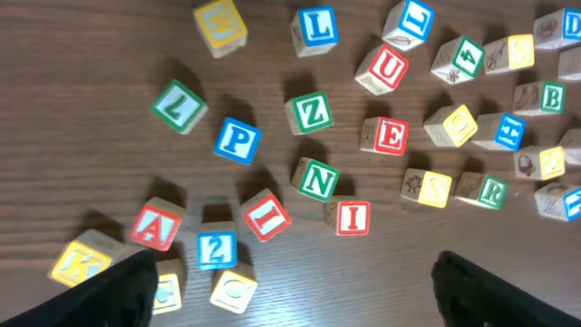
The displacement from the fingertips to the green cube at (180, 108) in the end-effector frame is 8.3 cm to the left, 1.2 cm up and 14.4 cm forward.
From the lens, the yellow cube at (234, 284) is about 23.9 cm away.
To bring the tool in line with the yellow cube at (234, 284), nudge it left.
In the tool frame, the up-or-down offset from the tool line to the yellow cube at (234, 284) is 12.1 cm down.
